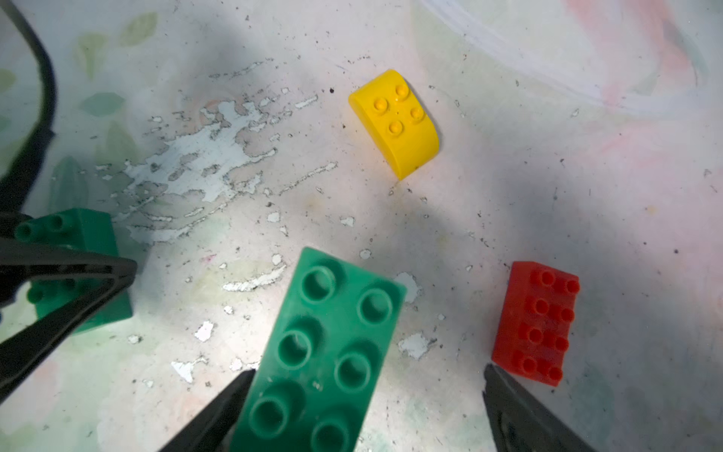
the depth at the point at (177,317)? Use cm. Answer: 15.8cm.
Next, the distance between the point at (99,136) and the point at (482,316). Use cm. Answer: 27.7cm
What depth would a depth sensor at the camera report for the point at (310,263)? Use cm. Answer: Roughly 7.0cm.
